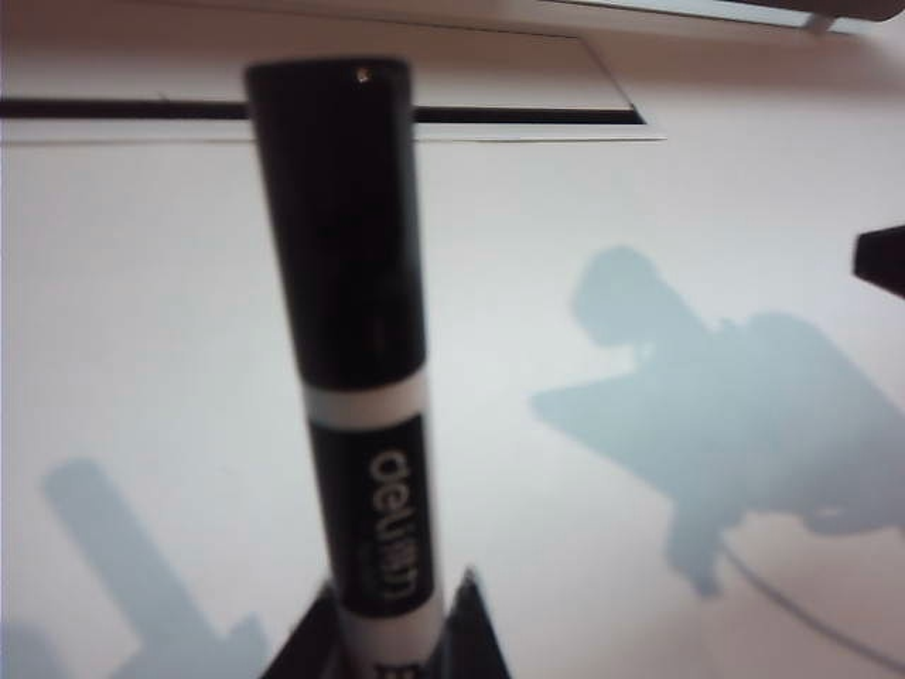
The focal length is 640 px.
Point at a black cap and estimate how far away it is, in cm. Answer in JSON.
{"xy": [331, 119], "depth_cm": 5.1}
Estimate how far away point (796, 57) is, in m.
0.577
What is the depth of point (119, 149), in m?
0.271
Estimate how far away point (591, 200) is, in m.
0.355
